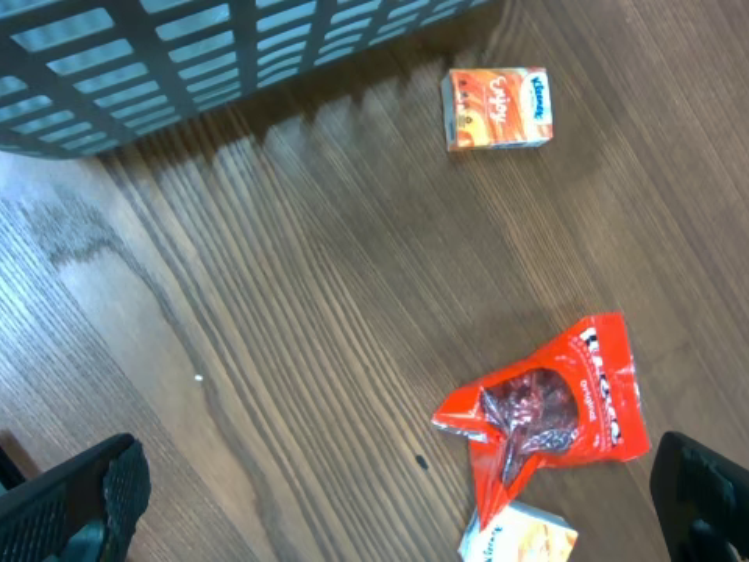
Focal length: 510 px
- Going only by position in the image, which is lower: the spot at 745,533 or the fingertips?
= The spot at 745,533.
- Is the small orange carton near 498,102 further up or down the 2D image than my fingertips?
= Up.
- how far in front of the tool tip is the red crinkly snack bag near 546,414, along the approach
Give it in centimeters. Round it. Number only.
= 20
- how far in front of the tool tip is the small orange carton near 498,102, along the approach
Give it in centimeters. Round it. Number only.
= 30
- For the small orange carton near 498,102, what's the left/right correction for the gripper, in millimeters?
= right by 69
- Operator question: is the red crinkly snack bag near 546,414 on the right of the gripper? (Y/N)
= Y.
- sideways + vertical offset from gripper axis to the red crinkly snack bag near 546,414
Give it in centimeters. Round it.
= right by 10 and down by 16
